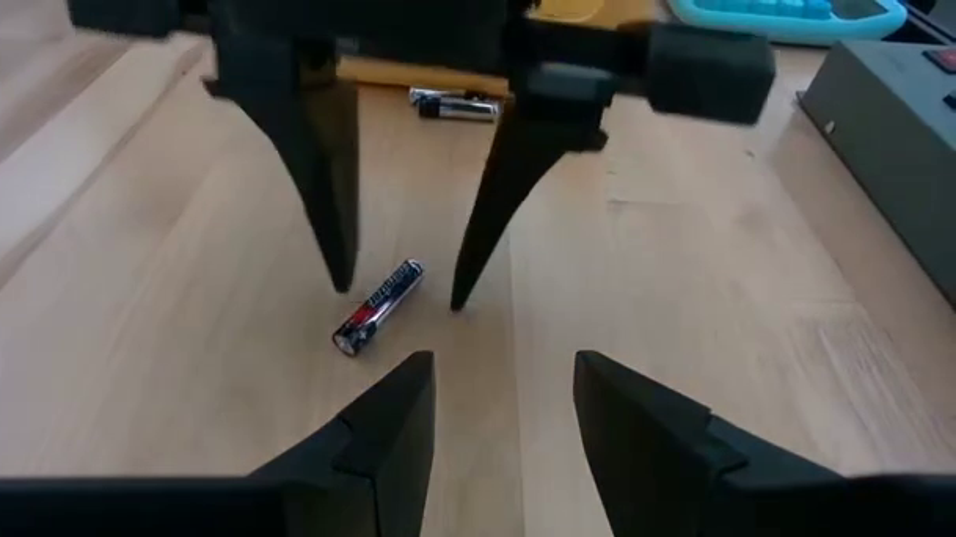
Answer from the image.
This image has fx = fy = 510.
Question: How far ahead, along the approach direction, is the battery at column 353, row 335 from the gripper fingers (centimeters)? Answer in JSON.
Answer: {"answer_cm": 5.7}

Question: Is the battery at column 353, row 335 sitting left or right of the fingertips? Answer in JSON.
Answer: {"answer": "left"}

